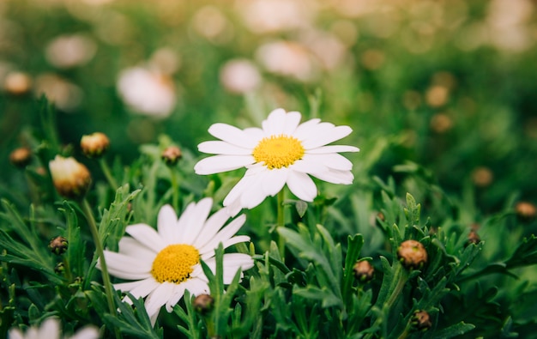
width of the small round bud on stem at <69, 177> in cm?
1.1 cm.
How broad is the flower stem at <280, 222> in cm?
0.2 cm.
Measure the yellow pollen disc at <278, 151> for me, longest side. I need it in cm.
1.4 cm.
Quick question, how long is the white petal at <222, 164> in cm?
1.7 cm.
